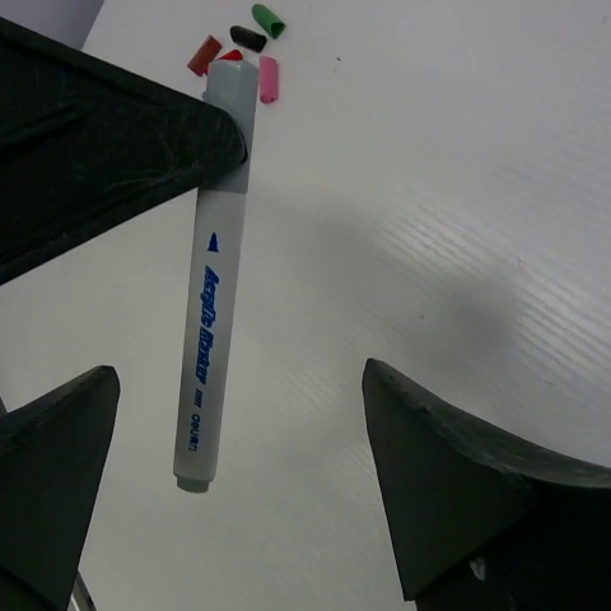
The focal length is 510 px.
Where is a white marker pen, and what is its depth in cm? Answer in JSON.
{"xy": [233, 79], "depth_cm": 11.5}
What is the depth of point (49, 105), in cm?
10.0
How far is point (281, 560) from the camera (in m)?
0.287
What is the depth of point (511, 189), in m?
0.242
